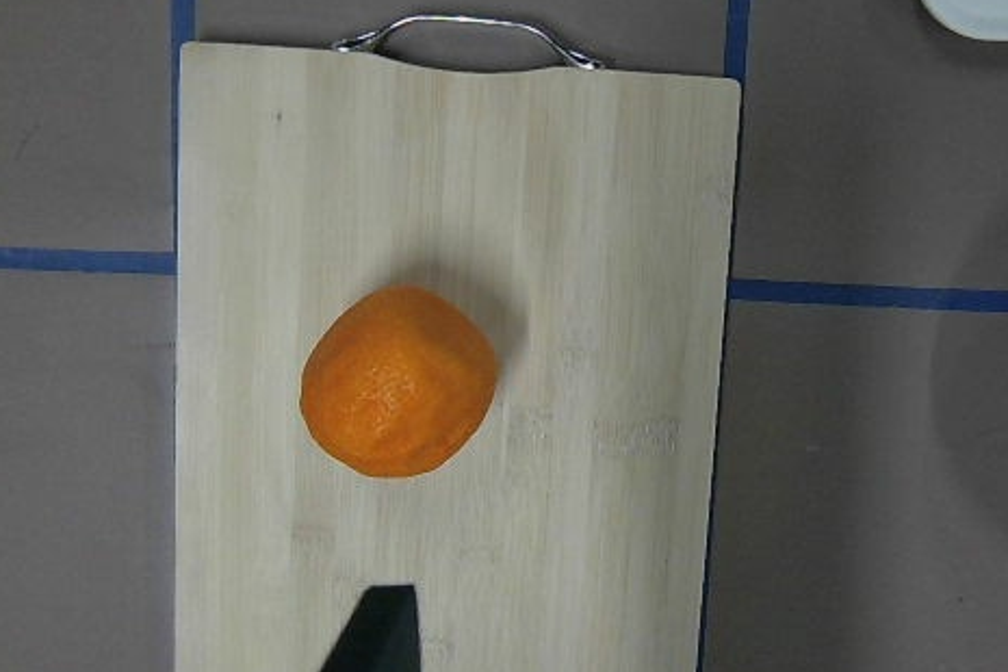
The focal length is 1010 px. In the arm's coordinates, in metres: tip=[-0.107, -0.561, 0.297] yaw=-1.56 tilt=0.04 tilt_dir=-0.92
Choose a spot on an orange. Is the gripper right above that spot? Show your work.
Orange: pixel (402, 380)
Spot straight below the gripper: (651, 318)
Offset right in the picture: about -0.099 m
Offset up in the picture: about -0.010 m
Picture right, in the arm's axes = (cos(yaw), sin(yaw)) = (cos(-1.56), sin(-1.56)) = (0.011, -1.000)
Picture up, in the arm's axes = (-sin(yaw), cos(yaw)) = (1.000, 0.011)
Move = offset right * picture right + offset up * picture up = -0.099 * (0.011, -1.000) + (-0.010) * (1.000, 0.011) = (-0.011, 0.099) m
New position = tip + move = (-0.107, -0.561) + (-0.011, 0.099) = (-0.118, -0.462) m
Length of the move = sqrt((-0.011)^2 + 0.099^2) = 0.100 m
Lined up (within 0.02 m)? 0.100 >= 0.02, so no
